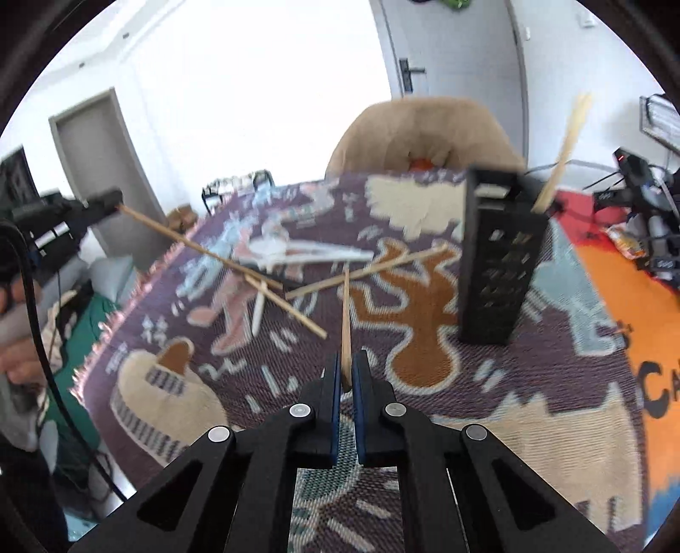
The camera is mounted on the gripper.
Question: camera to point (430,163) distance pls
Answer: Approximately 620 mm.

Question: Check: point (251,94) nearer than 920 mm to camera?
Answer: No.

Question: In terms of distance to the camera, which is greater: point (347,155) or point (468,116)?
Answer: I think point (347,155).

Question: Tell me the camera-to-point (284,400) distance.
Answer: 192 mm from the camera.

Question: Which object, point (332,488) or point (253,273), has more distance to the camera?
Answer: Point (253,273) is deeper.

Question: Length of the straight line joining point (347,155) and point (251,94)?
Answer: About 1435 mm.

